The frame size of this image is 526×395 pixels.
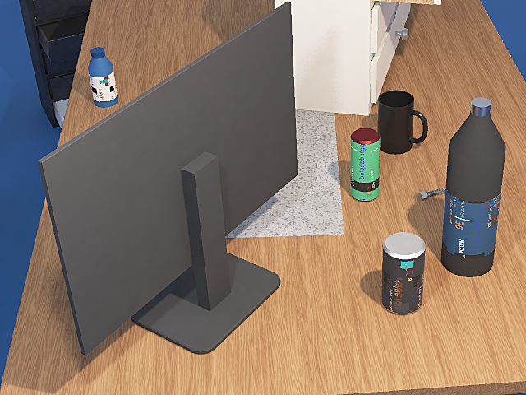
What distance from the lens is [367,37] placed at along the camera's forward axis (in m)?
1.939

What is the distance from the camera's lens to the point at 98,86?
82.90 inches

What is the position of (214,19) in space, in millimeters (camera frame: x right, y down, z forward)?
(-126, -459, 2476)

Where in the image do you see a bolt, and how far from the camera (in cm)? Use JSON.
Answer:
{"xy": [429, 193], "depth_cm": 178.8}

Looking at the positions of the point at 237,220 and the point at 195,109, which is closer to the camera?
the point at 195,109

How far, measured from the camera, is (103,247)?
52.18 inches

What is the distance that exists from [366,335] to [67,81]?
197.2cm

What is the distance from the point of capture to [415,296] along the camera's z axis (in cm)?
152.1

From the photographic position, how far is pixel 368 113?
2042 millimetres

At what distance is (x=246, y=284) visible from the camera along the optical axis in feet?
5.274

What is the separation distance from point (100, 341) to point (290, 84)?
0.526 meters

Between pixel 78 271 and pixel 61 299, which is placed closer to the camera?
pixel 78 271

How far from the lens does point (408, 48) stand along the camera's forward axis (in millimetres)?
2288

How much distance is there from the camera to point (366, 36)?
1938 millimetres

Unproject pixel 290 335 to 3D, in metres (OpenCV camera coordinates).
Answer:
(0.043, 0.217, 1.517)

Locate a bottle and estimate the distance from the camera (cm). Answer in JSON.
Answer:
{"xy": [102, 79], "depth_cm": 209.5}

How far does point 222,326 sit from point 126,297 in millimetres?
193

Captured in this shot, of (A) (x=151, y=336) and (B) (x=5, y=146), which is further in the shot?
(B) (x=5, y=146)

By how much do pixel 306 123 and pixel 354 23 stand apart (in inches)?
9.34
